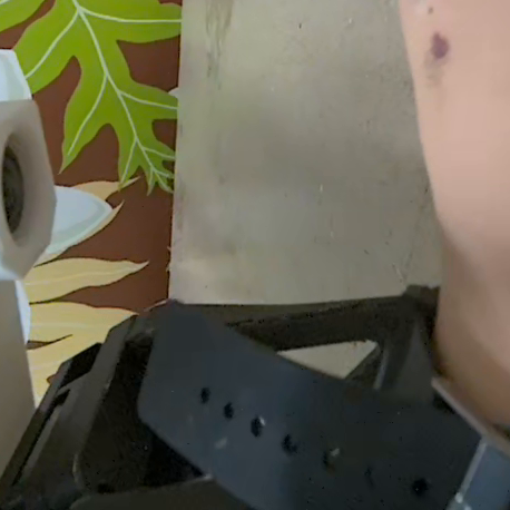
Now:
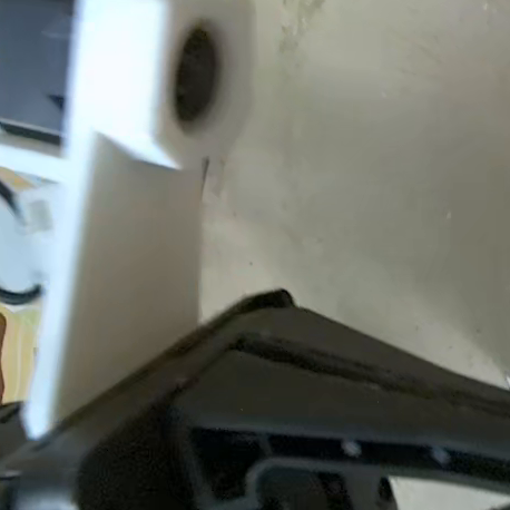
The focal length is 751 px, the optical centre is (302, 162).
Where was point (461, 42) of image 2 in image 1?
[315, 21]
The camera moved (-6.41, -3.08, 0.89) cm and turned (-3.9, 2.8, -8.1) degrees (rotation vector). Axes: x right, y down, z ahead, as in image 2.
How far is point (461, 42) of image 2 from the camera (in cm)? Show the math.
Same point in image 1: (315, 21)
Lens distortion: small, but non-square pixels can throw off triangulation
Depth: about 30.1 cm
